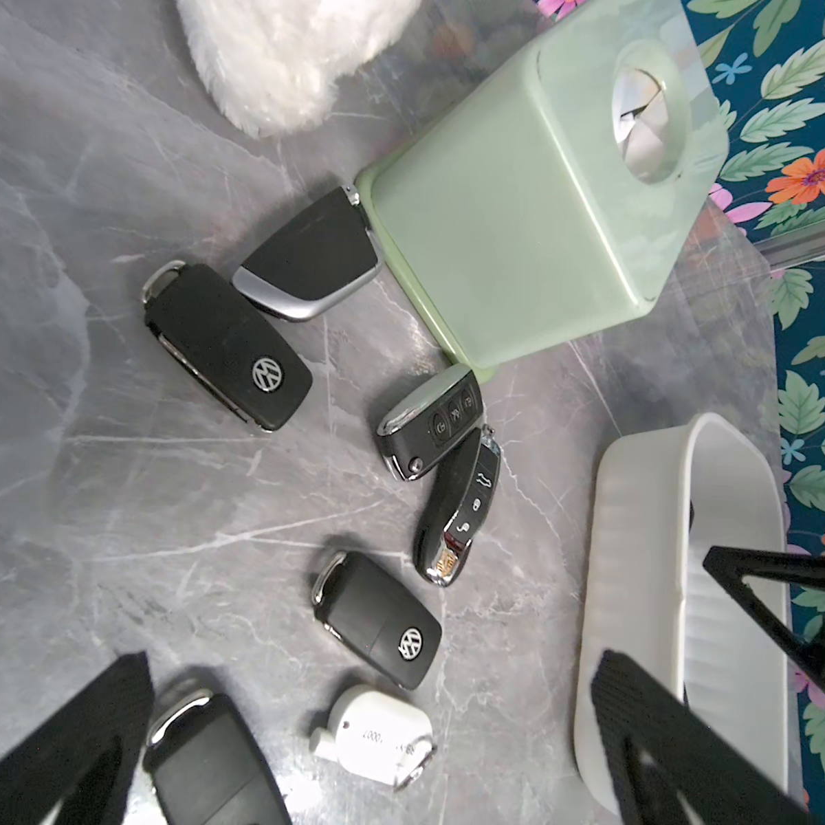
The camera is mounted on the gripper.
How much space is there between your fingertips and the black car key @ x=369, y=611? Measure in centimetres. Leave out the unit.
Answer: 10.3
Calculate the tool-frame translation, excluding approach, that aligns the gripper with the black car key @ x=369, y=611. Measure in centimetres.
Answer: 0.5 left / 6.9 down
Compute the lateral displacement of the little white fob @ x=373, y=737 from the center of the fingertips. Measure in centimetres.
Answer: 0.3 left
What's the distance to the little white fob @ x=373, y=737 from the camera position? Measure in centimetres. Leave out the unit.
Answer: 19.2
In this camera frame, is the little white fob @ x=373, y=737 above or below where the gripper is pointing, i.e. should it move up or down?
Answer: down
